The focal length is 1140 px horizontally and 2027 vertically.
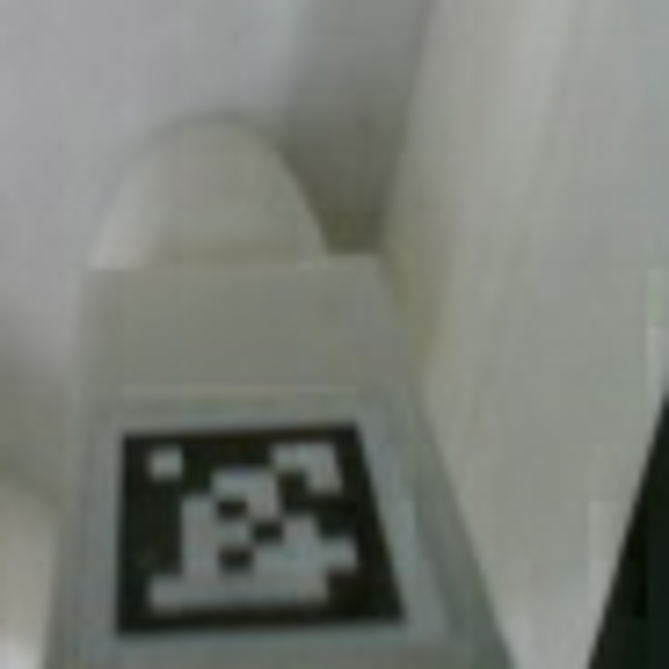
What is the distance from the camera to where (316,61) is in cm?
14.5

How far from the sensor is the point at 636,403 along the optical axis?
13.4 cm

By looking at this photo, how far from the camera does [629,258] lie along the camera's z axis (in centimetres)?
13.1

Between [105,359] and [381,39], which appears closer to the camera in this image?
[105,359]

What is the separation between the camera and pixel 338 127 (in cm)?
14.7

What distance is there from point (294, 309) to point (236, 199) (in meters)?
0.036

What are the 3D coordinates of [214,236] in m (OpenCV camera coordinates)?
(-0.014, -0.006, 0.132)

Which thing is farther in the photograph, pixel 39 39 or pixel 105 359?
pixel 39 39

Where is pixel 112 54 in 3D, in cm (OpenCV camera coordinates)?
(-2.7, -1.9, 13.9)

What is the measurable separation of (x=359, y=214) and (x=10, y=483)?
50 millimetres

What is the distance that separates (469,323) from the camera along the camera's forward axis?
128 millimetres

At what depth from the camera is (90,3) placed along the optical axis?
138 millimetres

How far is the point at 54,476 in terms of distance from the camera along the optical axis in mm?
147

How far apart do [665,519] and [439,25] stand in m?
0.057

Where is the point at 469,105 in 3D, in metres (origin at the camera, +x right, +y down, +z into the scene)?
(0.015, -0.014, 0.131)

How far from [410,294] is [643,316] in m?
0.025

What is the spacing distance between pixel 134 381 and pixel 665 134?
64mm

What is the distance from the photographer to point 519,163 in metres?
0.126

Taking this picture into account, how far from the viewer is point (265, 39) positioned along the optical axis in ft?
0.470
